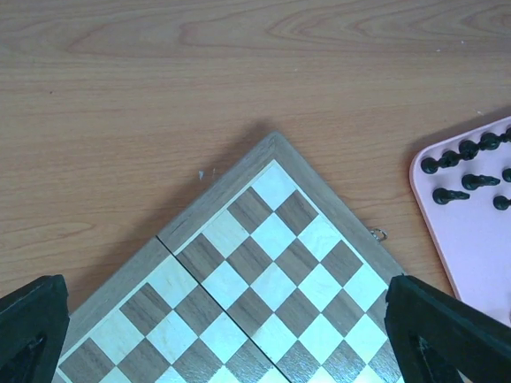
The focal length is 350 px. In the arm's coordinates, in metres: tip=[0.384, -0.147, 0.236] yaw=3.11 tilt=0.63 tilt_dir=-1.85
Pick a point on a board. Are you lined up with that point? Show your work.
Board: pixel (260, 286)
Spot straight below the gripper: (185, 254)
Gap right in the image: about 0.064 m
Gap up in the image: about -0.027 m
Image right, in the arm's axes = (cos(yaw), sin(yaw)) = (cos(3.11), sin(3.11)) = (-1.000, 0.032)
Image up, in the arm's axes = (-sin(yaw), cos(yaw)) = (-0.032, -1.000)
Move = gap right * image right + gap up * image up = 0.064 * (-1.000, 0.032) + (-0.027) * (-0.032, -1.000) = (-0.063, 0.029) m
Goal = tip + move = (0.384, -0.147) + (-0.063, 0.029) = (0.321, -0.118) m
Length of the move = sqrt((-0.063)^2 + 0.029^2) = 0.069 m
Lined up (within 0.02 m)? 0.069 >= 0.02, so no
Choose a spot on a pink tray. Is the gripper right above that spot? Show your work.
Pink tray: pixel (470, 232)
Spot straight below the gripper: (185, 254)
Gap right in the image: about 0.299 m
Gap up in the image: about 0.017 m
Image right, in the arm's axes = (cos(yaw), sin(yaw)) = (cos(3.11), sin(3.11)) = (-1.000, 0.032)
Image up, in the arm's axes = (-sin(yaw), cos(yaw)) = (-0.032, -1.000)
Move = gap right * image right + gap up * image up = 0.299 * (-1.000, 0.032) + 0.017 * (-0.032, -1.000) = (-0.300, -0.007) m
Goal = tip + move = (0.384, -0.147) + (-0.300, -0.007) = (0.084, -0.154) m
Length of the move = sqrt((-0.300)^2 + (-0.007)^2) = 0.300 m
Lined up (within 0.02 m)? 0.300 >= 0.02, so no
